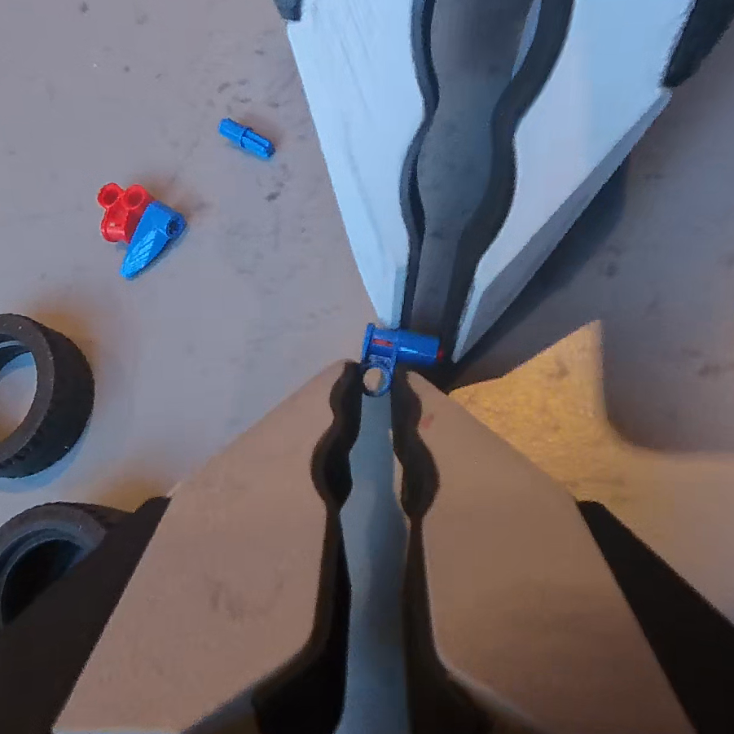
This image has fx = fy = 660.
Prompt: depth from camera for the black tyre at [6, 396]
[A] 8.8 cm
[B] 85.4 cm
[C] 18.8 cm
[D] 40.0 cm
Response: [C] 18.8 cm

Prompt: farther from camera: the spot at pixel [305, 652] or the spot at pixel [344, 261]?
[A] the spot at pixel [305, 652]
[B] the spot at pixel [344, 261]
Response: [B] the spot at pixel [344, 261]

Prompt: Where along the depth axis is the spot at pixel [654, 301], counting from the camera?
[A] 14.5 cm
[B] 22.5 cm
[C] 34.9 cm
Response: [A] 14.5 cm

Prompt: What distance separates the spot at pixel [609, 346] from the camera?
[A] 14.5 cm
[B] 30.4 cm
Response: [A] 14.5 cm

